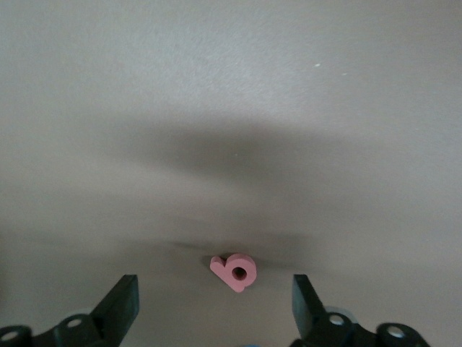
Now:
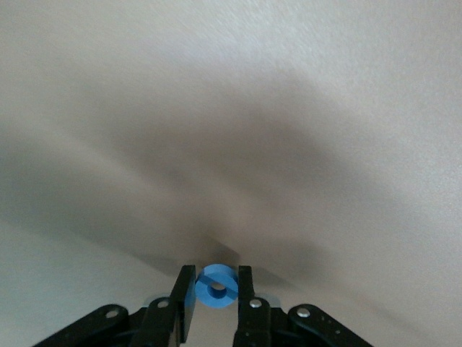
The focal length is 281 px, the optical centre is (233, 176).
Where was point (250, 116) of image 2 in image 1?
[222, 254]
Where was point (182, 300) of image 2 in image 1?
on the gripper
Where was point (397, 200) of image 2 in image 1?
[337, 268]
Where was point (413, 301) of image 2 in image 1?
hidden
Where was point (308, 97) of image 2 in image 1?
[252, 232]
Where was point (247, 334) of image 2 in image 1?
on the gripper
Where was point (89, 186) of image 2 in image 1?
[139, 327]
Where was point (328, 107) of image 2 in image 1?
[266, 233]
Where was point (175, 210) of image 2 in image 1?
[199, 323]
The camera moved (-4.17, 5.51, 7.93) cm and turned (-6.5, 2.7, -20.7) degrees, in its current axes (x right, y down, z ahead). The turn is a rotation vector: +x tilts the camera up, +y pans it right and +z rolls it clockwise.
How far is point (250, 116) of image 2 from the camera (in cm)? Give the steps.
Same point in image 1: (222, 254)
Lens distortion: small
Corrected for the turn = (222, 254) rotated by (6.5, -2.7, 20.7) degrees = (189, 211)
Shift in y = 211 − 116 = 95 px
Pixels from centre = 211 − 176 = 35 px
Depth = (focal length × move down − pixels from centre × move ahead) / shift = (281 × 5.51 − 35 × 7.93) / 95 = (1548.31 − 277.55) / 95 = 1270.76 / 95 = 13.4 cm
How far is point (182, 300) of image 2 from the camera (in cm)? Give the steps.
Same point in image 1: it moves with the camera, so can't triangulate
Depth by eye ≈ 12.5 cm
